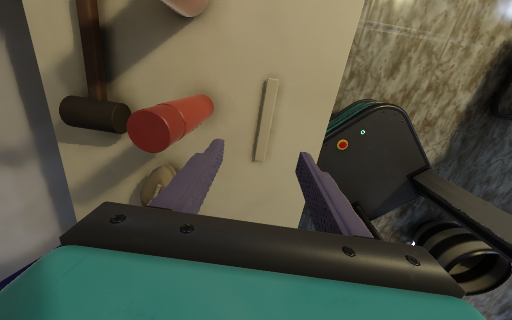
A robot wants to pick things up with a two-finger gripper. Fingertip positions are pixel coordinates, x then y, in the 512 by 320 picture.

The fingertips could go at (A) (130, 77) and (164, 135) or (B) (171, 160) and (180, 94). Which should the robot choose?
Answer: B

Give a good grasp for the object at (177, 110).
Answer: [[146, 97], [179, 150]]

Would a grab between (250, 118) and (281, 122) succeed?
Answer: Yes

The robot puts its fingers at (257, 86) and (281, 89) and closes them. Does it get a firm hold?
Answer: No

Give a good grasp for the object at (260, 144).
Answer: [[254, 121], [276, 123]]

